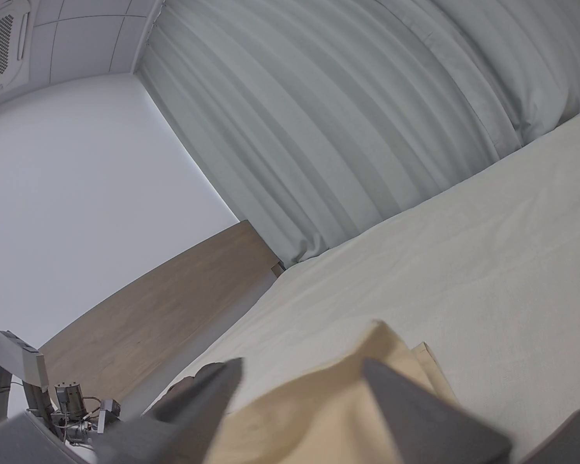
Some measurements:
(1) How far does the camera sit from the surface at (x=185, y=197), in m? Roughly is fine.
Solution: 1.30 m
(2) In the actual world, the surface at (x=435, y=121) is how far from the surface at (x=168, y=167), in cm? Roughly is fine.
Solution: 161 cm
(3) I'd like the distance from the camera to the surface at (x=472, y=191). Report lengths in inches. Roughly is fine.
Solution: 20 in
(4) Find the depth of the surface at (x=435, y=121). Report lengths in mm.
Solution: 681 mm
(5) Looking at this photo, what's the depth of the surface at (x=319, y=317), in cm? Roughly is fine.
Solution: 48 cm
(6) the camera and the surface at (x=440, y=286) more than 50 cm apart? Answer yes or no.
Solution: no
